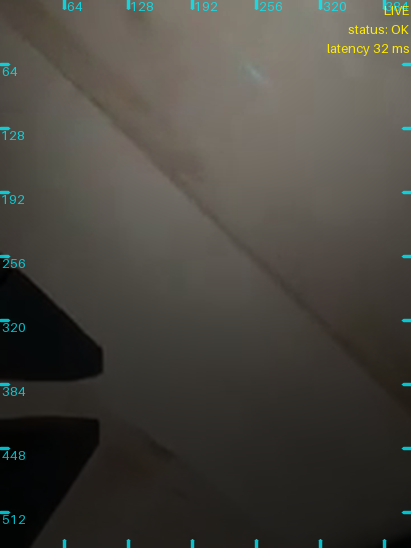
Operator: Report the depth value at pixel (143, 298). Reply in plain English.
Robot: About 0.162 m.
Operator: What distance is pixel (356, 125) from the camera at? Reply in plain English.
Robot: Close to 0.163 m.
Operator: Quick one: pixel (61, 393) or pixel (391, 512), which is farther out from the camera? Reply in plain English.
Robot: Pixel (391, 512).
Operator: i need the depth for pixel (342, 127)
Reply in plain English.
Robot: It's 0.163 m away.
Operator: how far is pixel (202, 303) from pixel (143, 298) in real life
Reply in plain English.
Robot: Somewhere around 0.014 m.
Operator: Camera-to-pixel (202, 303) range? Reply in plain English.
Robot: It's about 0.166 m away.
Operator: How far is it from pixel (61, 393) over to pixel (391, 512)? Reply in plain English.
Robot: ~0.098 m
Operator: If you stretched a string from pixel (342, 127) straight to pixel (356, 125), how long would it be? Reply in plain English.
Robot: It's about 0.003 m.
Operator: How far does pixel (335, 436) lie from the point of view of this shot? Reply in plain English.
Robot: About 0.185 m.
